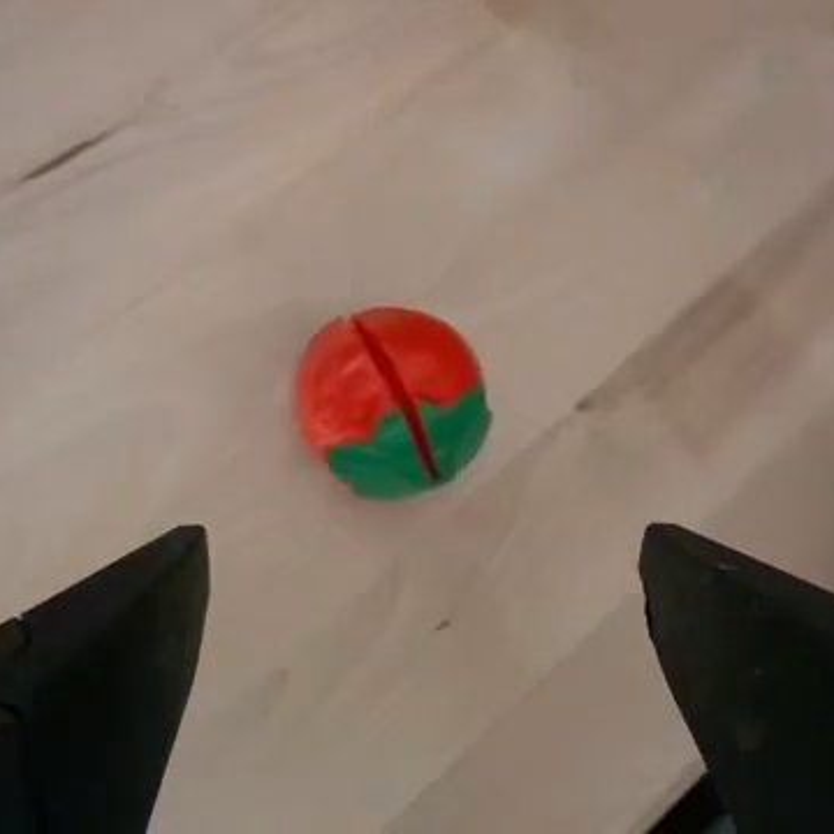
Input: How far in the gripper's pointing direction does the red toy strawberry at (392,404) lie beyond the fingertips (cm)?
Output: 5.3 cm
